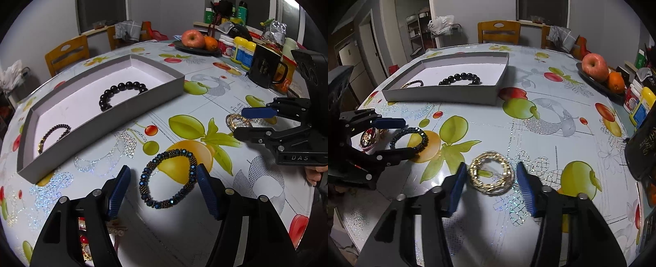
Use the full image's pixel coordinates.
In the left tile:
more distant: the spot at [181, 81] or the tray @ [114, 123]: The spot at [181, 81]
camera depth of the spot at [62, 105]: 203 mm
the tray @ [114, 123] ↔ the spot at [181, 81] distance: 118 mm
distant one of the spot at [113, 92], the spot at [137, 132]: The spot at [113, 92]
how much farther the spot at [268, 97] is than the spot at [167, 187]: 115 mm
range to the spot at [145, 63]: 249 mm
